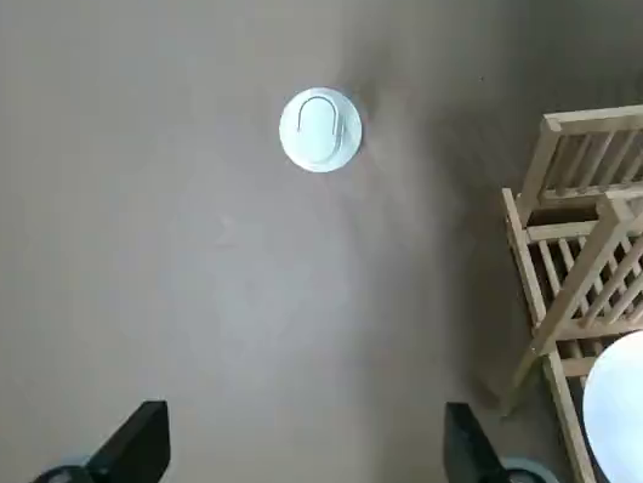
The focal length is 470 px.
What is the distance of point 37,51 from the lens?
57.1 cm

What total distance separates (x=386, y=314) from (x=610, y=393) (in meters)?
0.262

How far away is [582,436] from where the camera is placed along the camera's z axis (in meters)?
0.426

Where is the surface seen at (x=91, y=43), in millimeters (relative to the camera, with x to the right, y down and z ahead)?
(-270, -233, 565)

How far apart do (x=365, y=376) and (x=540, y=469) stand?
10.94 inches

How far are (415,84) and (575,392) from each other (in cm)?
37.3

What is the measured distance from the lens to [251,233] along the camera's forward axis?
0.595 metres

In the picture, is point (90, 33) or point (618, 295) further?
point (90, 33)

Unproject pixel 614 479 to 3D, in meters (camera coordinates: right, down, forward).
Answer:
(0.253, 0.206, 0.388)

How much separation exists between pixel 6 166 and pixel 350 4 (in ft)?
1.525

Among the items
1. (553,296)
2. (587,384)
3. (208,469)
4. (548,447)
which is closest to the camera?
(587,384)

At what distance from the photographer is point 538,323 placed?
459 millimetres

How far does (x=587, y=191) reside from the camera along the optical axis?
520 millimetres

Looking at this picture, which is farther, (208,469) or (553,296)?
(208,469)

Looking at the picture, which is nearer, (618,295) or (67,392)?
(618,295)

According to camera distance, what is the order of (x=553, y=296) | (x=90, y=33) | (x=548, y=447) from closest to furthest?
1. (x=553, y=296)
2. (x=90, y=33)
3. (x=548, y=447)

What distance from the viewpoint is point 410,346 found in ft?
1.993

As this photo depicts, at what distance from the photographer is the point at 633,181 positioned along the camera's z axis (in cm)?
51.6

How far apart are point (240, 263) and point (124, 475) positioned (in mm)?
495

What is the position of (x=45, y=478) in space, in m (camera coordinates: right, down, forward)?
(-0.057, 0.049, 0.097)

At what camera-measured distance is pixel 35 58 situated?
57.2 cm

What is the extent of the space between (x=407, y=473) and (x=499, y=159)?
440mm

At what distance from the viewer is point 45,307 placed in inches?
24.85
